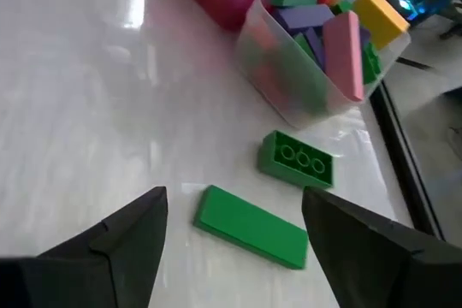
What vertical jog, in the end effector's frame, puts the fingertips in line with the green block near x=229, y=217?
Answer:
Go 0.058 m down.
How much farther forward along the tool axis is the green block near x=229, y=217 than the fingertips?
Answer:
That'd be 0.077 m.
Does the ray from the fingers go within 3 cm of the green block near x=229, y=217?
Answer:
no
